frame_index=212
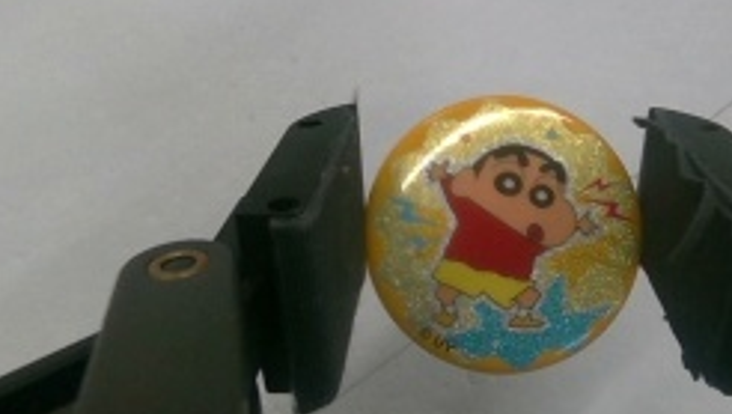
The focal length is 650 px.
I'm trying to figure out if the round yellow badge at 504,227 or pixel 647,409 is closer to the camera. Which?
Pretty sure it's the round yellow badge at 504,227.
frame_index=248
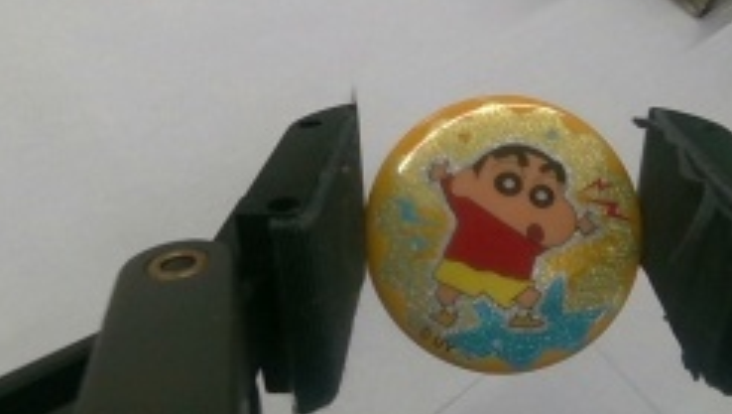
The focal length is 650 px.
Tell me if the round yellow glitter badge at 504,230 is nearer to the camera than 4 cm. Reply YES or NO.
NO
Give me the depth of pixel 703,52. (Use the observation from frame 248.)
It's 25.0 cm away.
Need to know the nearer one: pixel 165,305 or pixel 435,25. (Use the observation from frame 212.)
Pixel 165,305 sits closer.
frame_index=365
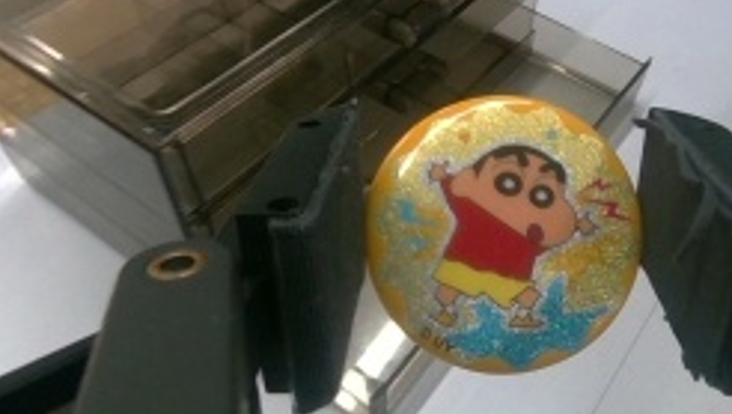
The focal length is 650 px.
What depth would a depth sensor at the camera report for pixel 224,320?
I'd estimate 7.0 cm.
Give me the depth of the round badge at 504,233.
It's 9.2 cm away.
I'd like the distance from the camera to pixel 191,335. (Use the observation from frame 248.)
6.6 cm from the camera.
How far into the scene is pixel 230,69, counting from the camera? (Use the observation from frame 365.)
20.1 cm.
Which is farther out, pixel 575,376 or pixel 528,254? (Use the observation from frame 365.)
I think pixel 575,376.
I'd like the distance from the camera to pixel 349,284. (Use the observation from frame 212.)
Pixel 349,284 sits about 9.4 cm away.
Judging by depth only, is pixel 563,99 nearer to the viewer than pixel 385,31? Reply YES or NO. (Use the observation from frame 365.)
NO
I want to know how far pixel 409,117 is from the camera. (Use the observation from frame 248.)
23.6 cm.
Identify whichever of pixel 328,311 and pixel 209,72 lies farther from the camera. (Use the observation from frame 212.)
Looks like pixel 209,72.
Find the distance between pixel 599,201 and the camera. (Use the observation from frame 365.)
The camera is 9.1 cm from pixel 599,201.
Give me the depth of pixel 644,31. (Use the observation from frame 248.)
The camera is 25.7 cm from pixel 644,31.
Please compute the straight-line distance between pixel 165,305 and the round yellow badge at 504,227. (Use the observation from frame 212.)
~4.6 cm
